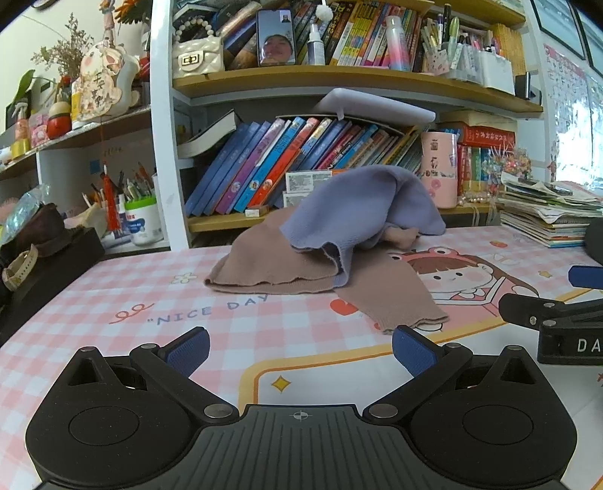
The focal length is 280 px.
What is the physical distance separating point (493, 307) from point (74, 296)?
1.885 feet

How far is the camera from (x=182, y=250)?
0.497 meters

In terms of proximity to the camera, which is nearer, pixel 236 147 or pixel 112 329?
pixel 112 329

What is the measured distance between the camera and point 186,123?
1.943 feet

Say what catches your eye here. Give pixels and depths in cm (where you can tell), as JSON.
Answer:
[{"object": "bookshelf", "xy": [302, 75], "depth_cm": 45.6}, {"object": "pink checked mat", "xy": [151, 287], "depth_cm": 36.0}, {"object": "black box", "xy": [49, 271]}]

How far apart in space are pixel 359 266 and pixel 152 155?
0.663 meters

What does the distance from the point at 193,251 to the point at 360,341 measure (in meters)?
0.364

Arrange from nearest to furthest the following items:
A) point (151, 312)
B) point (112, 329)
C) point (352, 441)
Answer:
point (352, 441) < point (112, 329) < point (151, 312)

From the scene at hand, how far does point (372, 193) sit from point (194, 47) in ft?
1.428

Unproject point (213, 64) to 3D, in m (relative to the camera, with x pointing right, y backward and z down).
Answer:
(-0.164, -0.411, -0.363)

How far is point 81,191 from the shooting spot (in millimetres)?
644

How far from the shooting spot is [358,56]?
48.3 centimetres

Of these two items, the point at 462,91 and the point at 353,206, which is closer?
the point at 353,206

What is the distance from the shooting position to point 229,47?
0.444 meters

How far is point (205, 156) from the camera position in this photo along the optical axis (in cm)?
55.7

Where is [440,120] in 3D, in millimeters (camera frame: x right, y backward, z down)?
(387, -650, -393)

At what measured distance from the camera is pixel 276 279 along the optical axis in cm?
34.6

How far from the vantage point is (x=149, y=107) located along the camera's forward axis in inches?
17.92
